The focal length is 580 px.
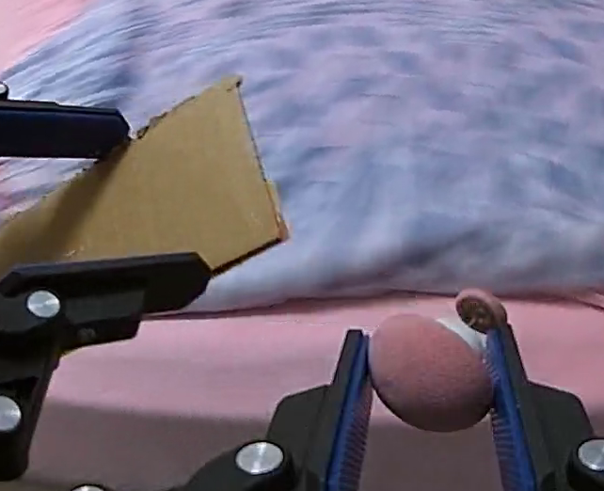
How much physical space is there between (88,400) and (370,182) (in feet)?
1.210

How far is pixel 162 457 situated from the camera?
24.74 inches

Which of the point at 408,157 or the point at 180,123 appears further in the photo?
the point at 408,157

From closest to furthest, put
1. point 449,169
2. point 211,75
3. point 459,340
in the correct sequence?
1. point 459,340
2. point 449,169
3. point 211,75

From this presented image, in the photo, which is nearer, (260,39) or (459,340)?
(459,340)

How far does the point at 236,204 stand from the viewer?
0.518 feet

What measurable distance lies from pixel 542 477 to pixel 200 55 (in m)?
0.882

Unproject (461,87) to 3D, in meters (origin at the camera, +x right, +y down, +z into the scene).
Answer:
(0.200, -0.203, 0.696)

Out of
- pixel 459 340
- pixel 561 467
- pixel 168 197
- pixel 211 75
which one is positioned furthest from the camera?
pixel 211 75

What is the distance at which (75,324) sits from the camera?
12.5 cm

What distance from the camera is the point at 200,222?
0.521 feet

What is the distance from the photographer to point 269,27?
0.883m

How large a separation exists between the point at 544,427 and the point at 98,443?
65.4 centimetres

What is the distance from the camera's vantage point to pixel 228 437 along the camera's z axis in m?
0.535

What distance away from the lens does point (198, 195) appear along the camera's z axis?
0.163 m

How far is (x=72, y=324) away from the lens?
0.408 feet

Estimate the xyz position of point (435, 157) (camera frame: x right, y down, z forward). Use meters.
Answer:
(0.144, -0.096, 0.611)

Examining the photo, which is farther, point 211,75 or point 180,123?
point 211,75

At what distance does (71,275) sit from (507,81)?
2.221 feet

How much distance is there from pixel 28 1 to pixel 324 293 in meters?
1.116

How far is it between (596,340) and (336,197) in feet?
0.958

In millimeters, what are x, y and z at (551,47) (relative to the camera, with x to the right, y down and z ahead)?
(344, -280, 721)

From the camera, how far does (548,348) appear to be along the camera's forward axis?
46.1 centimetres
